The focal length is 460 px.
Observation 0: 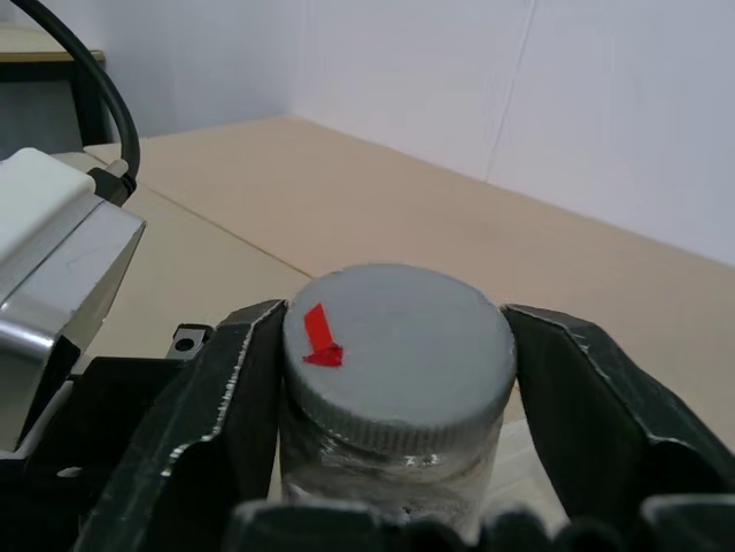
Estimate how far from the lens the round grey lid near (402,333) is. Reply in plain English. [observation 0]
8.7 cm.
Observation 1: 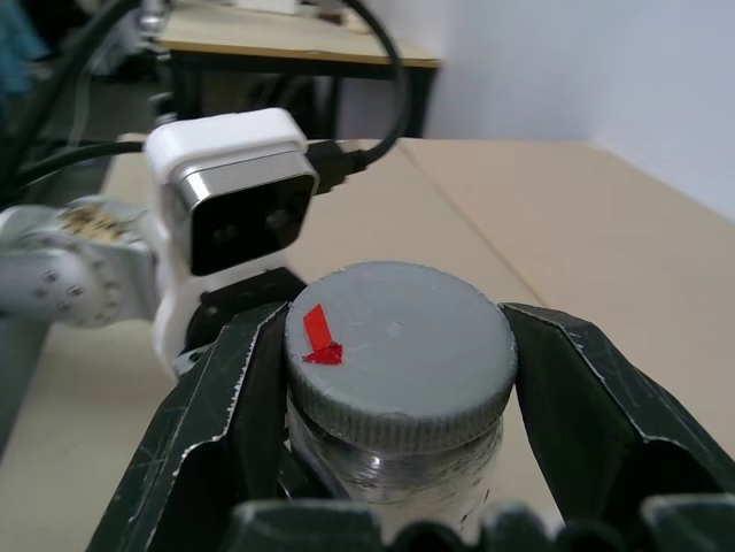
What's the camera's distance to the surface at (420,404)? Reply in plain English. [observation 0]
Its depth is about 7.3 cm.
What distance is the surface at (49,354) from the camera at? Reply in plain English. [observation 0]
7.9 cm.
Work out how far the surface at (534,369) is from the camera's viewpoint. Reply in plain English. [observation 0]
Around 8.4 cm.
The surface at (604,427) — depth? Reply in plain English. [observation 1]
I'd estimate 6.4 cm.
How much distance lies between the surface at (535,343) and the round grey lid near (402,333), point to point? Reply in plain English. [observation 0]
I'd say 2.5 cm.
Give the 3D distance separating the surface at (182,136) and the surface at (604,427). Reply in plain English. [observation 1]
Looks like 12.2 cm.
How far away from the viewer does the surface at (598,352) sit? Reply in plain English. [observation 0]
Somewhere near 6.9 cm.
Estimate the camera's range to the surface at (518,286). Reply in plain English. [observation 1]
It's 42.8 cm away.
